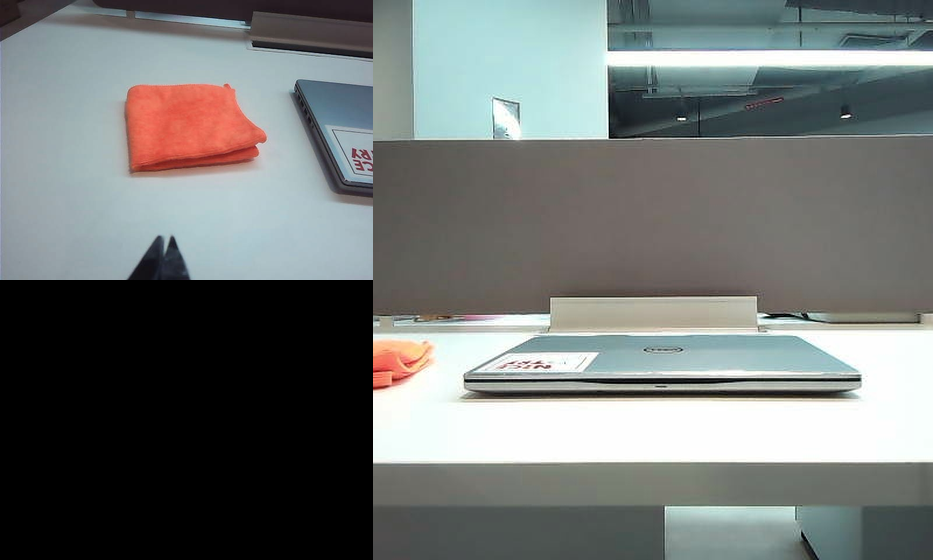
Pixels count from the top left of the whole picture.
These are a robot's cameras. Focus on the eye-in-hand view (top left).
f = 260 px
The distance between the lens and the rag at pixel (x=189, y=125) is 12 inches.
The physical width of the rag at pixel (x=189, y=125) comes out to 6 inches.
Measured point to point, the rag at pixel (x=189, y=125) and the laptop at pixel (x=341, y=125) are 8 inches apart.
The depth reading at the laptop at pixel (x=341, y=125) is 13 inches.
